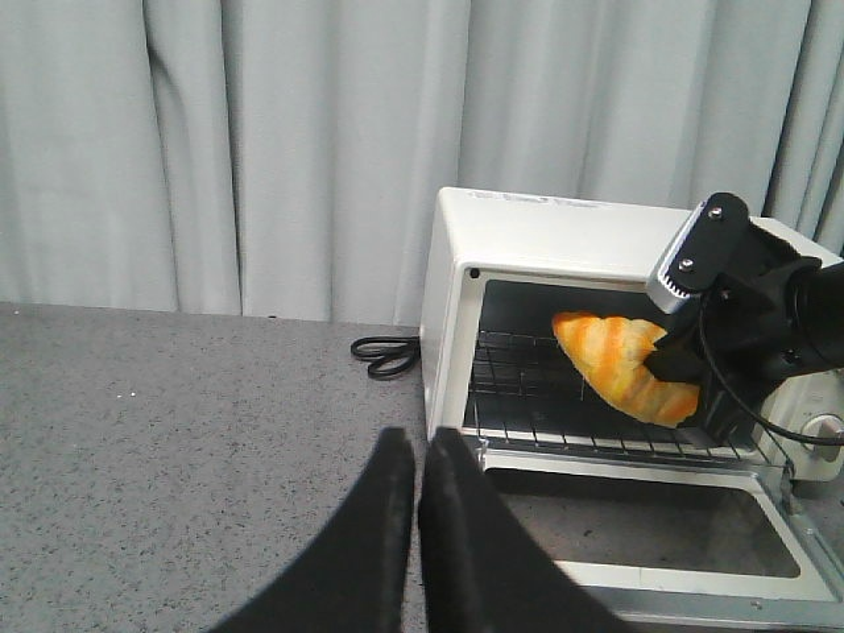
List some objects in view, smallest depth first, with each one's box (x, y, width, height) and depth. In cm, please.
- white toaster oven: [419, 189, 425, 441], 52.2 cm
- white curtain: [0, 0, 844, 323], 69.6 cm

